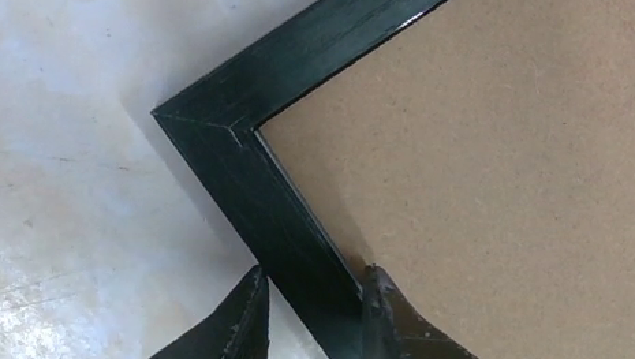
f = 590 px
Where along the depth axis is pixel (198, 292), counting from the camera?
15.2cm
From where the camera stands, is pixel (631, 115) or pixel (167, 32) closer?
Pixel (167, 32)
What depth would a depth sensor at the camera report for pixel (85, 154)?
14.0cm
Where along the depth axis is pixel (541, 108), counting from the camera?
15.6cm
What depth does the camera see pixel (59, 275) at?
14.4cm
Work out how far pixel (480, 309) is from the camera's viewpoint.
16.5cm
